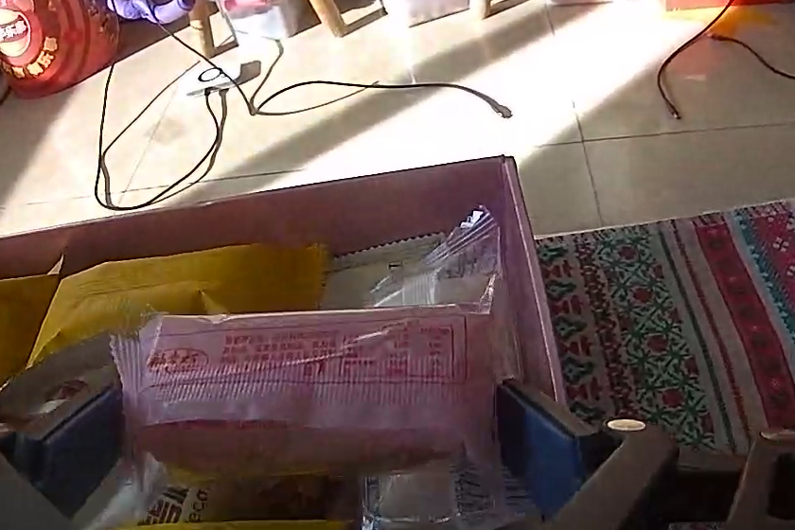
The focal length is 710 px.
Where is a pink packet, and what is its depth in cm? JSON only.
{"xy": [337, 388], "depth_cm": 13.1}
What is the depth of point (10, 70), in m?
1.203
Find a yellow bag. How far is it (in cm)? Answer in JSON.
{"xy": [121, 294], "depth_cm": 22.9}
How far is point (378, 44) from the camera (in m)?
1.038
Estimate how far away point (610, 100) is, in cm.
81.7
